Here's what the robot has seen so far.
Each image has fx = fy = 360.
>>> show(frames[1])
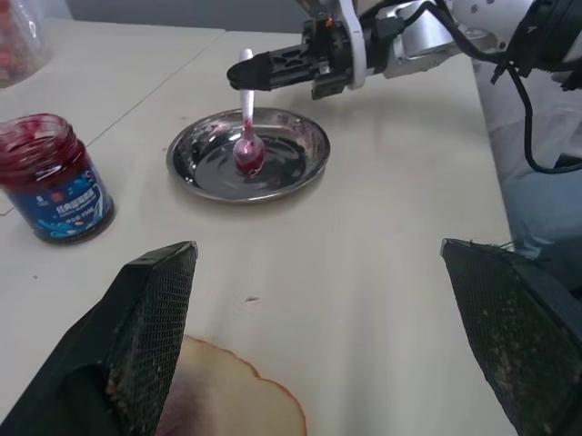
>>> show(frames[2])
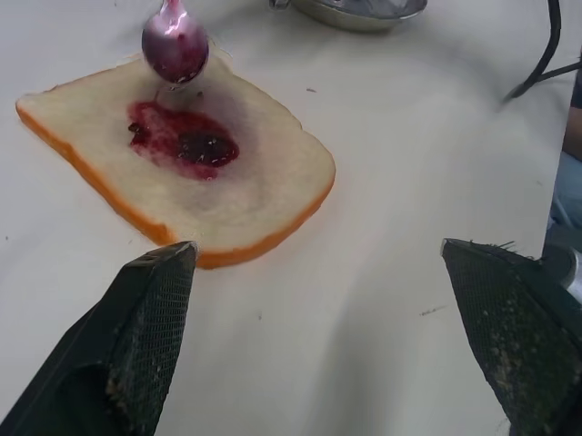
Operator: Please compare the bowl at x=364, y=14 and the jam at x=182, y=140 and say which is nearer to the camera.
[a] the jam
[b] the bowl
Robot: a
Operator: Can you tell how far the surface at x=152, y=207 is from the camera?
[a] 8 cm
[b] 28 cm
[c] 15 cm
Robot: c
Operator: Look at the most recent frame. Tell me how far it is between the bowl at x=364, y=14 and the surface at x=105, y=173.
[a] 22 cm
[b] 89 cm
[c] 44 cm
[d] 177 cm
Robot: a
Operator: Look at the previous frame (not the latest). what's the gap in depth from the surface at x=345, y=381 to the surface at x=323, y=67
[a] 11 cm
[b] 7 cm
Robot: a
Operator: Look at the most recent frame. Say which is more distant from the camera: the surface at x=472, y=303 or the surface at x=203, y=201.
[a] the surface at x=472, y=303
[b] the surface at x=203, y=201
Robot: b
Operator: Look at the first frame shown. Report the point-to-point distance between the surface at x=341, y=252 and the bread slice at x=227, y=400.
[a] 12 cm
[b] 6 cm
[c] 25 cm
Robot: a
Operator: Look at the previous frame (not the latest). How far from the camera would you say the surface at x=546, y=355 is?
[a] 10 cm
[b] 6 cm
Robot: b
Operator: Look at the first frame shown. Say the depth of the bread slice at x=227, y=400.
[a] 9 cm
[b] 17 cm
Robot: b
